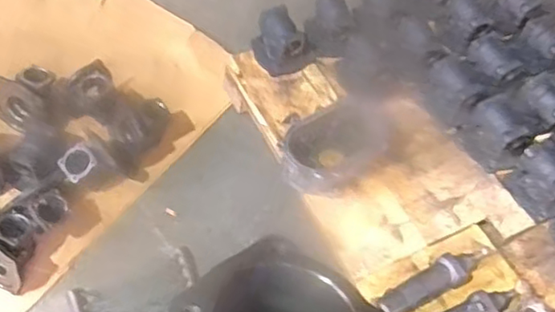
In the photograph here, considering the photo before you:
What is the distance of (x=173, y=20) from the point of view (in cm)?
184.5

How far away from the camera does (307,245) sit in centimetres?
141.9

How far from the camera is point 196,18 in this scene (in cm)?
186.3

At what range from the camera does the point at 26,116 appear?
1.591 m

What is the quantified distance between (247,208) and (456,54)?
696mm

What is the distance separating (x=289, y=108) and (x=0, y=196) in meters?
0.749

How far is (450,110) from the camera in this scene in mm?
1609

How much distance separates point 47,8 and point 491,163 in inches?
52.32

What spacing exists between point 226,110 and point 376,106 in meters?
0.425

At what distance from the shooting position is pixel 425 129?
1.605 m

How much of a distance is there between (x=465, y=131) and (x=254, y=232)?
0.614 m

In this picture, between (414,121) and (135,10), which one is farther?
(135,10)

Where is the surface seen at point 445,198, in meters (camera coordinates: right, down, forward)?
(0.422, 0.106, 1.590)

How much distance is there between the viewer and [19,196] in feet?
4.652

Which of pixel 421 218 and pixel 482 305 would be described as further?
pixel 421 218

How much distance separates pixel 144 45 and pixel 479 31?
0.940 meters

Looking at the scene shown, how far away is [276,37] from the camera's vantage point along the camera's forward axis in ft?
5.393

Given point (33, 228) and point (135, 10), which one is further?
point (135, 10)

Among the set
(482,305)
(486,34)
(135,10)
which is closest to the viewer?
(482,305)

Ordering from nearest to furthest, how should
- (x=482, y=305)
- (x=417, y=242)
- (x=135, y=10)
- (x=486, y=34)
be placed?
(x=482, y=305)
(x=417, y=242)
(x=486, y=34)
(x=135, y=10)

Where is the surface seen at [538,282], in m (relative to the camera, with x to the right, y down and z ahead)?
(0.577, 0.279, 1.414)

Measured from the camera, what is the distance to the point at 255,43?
1691 millimetres

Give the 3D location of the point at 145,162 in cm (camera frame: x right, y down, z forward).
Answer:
(-33.7, 1.6, 158.5)
